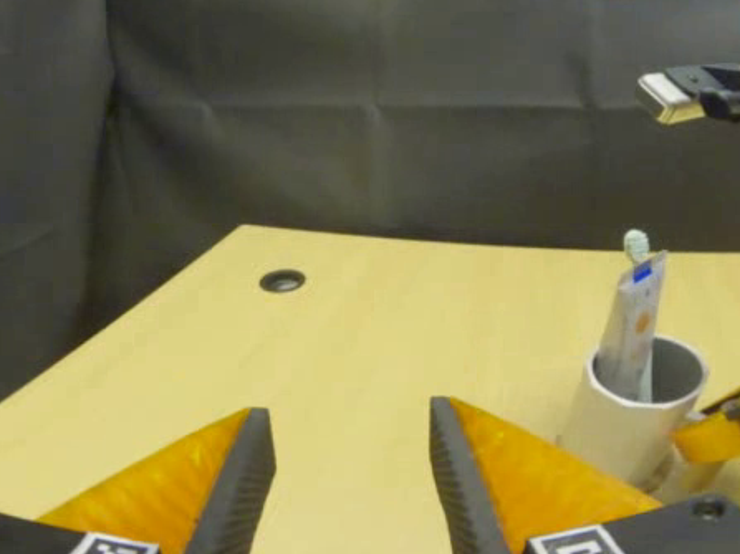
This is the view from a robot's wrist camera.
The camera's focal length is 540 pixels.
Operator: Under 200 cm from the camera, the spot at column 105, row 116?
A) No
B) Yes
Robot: B
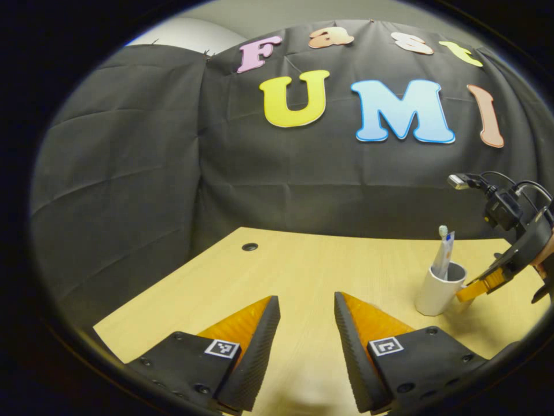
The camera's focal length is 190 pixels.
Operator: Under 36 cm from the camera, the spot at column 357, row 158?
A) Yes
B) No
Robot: B
